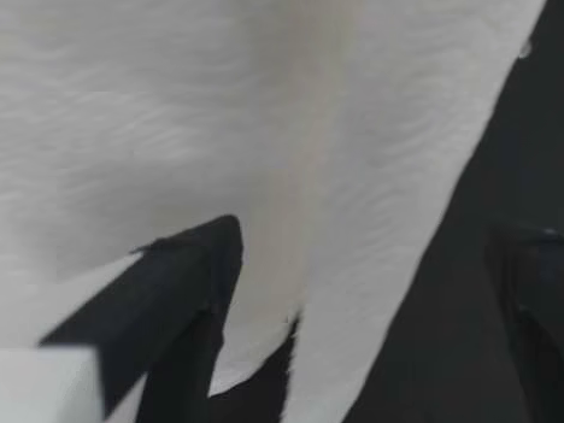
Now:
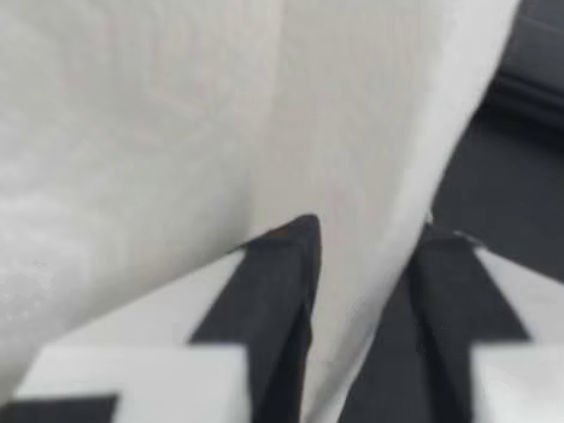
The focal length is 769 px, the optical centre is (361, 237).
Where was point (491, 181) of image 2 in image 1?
out of view
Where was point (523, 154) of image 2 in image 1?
out of view
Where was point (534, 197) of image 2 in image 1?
out of view
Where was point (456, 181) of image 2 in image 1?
[550, 33]
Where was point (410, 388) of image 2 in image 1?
[499, 207]
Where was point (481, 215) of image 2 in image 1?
out of view
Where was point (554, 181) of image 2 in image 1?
out of view
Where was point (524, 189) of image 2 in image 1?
out of view
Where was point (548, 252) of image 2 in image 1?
out of view
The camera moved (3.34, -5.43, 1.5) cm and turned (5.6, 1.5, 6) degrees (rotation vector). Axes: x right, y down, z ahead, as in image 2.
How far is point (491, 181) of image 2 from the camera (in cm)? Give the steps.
Match in image 1: out of view, so can't triangulate
Depth by eye: about 46.9 cm
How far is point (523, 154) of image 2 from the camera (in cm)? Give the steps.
Match in image 1: out of view, so can't triangulate
Depth by eye: about 49.4 cm
